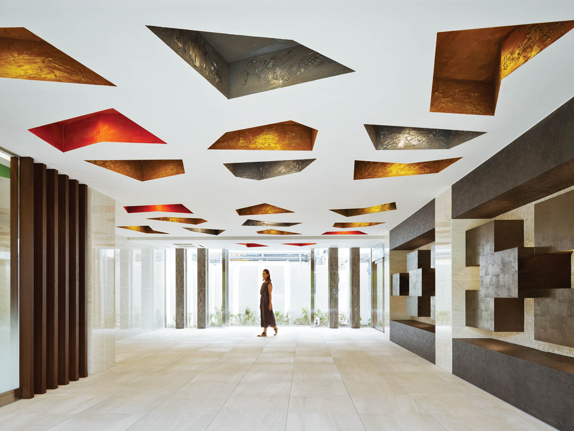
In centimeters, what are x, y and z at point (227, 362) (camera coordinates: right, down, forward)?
(-98, 243, 830)

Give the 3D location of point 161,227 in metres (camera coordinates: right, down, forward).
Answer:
(-2.96, 0.29, 11.82)

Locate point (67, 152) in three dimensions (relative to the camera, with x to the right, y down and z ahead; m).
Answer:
(-2.36, -0.67, 5.36)

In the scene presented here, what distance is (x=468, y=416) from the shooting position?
4662mm

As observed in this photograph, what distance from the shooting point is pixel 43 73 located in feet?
11.4

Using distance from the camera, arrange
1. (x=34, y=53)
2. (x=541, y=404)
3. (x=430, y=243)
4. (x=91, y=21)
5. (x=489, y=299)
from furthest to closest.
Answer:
(x=430, y=243) > (x=489, y=299) > (x=541, y=404) > (x=34, y=53) > (x=91, y=21)

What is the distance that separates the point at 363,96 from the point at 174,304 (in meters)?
14.5

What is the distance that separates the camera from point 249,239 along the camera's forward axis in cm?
1360

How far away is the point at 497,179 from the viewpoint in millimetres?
5402

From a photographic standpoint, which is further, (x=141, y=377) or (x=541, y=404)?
(x=141, y=377)

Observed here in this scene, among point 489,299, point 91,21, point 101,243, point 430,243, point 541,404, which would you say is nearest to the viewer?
point 91,21

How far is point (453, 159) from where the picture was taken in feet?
19.0

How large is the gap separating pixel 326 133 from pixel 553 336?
2956 millimetres

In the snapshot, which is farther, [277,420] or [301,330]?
[301,330]

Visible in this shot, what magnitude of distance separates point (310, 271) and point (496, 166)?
479 inches

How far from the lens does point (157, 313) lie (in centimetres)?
1644

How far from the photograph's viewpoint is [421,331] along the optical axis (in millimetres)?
9063

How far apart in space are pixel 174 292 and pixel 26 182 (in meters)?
11.9

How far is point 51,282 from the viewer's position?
6028mm

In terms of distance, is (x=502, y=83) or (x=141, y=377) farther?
(x=141, y=377)

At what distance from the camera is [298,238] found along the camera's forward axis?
13.8m

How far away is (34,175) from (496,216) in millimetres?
5912

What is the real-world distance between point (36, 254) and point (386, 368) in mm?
5141
